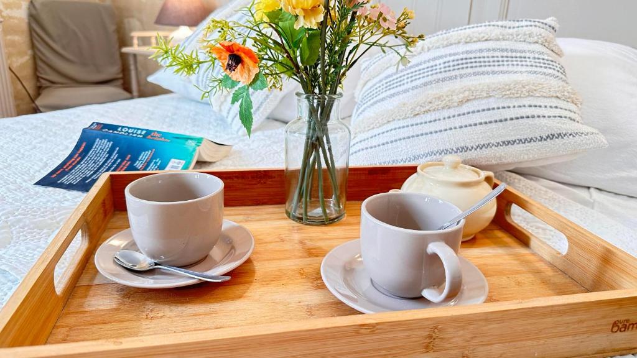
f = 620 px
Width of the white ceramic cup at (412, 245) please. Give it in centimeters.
About 9.5 centimeters.
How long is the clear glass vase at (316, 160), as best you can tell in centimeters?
I'd say 14.9 centimeters.
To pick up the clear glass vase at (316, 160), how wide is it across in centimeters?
It's about 7.2 centimeters across.
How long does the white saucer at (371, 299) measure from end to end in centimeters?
Probably 15.3 centimeters.
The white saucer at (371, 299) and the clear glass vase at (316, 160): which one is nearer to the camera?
the white saucer
